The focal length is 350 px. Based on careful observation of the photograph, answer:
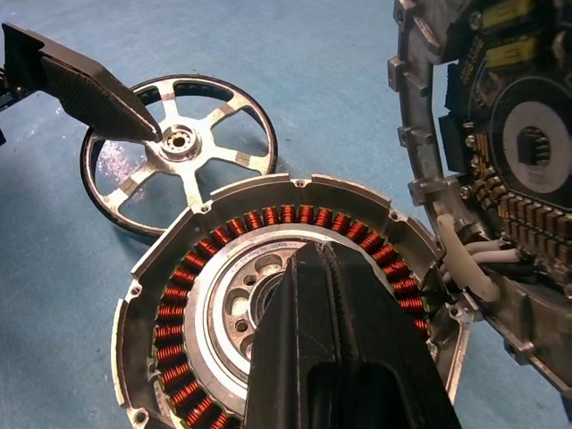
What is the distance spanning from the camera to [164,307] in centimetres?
10.7

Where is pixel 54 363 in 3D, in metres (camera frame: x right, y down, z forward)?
(-0.082, 0.054, 0.127)

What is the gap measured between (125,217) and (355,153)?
0.115 metres

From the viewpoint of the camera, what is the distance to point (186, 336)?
101 mm

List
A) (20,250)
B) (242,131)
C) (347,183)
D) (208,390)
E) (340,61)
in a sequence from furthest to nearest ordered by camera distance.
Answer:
(340,61), (242,131), (20,250), (347,183), (208,390)

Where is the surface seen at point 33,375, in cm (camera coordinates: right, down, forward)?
(-8.8, 5.8, 12.5)

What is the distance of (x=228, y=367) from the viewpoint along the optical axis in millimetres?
95

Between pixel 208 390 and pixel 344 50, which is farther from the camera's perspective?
pixel 344 50

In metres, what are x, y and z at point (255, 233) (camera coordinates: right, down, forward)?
(-0.008, 0.007, 0.119)

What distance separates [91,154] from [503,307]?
158mm

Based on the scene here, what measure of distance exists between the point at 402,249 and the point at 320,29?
213 mm

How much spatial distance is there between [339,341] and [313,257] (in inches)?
1.15

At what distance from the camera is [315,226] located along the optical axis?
4.71 inches

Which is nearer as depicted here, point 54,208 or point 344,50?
point 54,208

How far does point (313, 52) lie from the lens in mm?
245

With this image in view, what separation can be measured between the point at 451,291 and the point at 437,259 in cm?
1.0

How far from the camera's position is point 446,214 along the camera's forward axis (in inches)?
3.65

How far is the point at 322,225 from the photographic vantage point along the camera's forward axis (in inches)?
4.76

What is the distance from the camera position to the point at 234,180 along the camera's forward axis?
0.180 metres

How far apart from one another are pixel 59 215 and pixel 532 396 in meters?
0.204

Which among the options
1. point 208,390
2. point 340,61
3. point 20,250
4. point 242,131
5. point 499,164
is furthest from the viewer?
point 340,61

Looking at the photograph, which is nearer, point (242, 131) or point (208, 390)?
point (208, 390)

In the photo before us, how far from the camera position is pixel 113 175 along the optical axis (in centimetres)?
18.6
